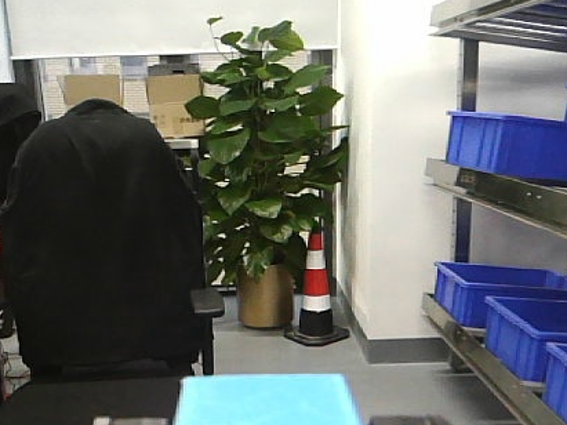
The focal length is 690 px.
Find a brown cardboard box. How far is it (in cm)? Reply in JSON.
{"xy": [170, 91], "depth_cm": 303.7}
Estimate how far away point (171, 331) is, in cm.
187.6
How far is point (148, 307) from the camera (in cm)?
185.4
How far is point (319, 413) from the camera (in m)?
0.10
